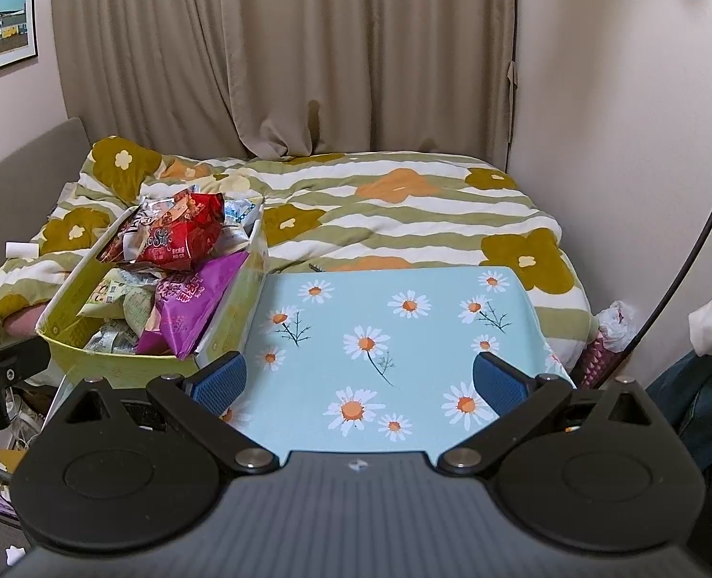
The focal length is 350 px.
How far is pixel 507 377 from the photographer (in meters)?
0.104

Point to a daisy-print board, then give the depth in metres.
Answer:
(390, 321), 0.495 metres

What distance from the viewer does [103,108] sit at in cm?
123.6

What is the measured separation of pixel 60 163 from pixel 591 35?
213.3cm

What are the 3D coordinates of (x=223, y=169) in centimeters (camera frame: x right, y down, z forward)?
(-57.7, -51.2, 140.3)

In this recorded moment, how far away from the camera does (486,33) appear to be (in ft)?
3.824

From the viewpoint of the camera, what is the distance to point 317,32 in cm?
113.0

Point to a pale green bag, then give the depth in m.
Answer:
(113, 297), 0.338 m

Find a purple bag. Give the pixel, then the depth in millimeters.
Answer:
[194, 297], 321 millimeters

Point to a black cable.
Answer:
[677, 283]

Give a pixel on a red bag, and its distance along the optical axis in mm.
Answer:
(180, 235), 325 mm

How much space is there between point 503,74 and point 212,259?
1500 millimetres

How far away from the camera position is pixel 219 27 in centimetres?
108.5

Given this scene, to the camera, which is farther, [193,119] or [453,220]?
[193,119]

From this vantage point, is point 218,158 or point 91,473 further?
point 218,158

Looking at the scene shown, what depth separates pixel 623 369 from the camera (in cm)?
82.2

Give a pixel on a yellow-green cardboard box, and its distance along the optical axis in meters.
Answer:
(113, 359), 0.301 meters

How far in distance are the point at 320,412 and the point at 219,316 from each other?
0.158m

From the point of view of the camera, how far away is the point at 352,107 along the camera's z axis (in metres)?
1.390

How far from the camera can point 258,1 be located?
102.6cm

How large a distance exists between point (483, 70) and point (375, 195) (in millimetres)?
838

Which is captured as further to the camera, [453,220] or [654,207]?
[453,220]

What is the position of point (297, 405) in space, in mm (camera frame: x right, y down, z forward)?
(-67, 136, 396)
